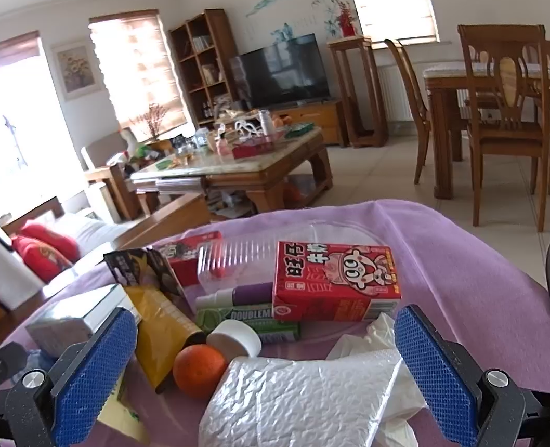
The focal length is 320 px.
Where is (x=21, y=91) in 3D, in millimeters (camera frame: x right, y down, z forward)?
(-2525, -1341, 2274)

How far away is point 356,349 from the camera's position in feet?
0.610

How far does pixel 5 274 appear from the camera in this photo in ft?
2.250

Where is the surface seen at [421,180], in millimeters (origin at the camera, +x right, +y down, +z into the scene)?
(996, -293, 2012)

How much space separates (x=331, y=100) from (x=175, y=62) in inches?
86.49

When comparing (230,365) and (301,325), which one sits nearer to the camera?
(230,365)

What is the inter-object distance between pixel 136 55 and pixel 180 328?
410.5 cm

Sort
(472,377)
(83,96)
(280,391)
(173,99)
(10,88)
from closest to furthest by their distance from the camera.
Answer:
(472,377), (280,391), (10,88), (83,96), (173,99)

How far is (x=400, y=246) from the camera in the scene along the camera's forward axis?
0.272 metres

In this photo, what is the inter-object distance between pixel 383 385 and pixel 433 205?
1.791m

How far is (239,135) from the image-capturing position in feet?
7.265

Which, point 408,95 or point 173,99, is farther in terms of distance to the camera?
point 173,99

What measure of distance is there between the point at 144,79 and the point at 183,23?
0.904 meters

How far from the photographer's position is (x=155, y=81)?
3.578m

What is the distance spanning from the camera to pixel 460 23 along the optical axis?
87.44 inches

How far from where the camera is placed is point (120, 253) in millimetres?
315

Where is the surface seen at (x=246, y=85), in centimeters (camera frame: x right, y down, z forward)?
(-32.5, -164.3, 358.2)

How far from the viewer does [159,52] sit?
141.01 inches

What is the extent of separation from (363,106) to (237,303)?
10.385 feet

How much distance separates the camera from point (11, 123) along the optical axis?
2.238 m

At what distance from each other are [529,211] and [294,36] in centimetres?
298.8

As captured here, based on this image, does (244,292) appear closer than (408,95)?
Yes

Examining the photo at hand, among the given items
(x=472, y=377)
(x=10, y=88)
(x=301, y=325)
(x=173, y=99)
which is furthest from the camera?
(x=173, y=99)
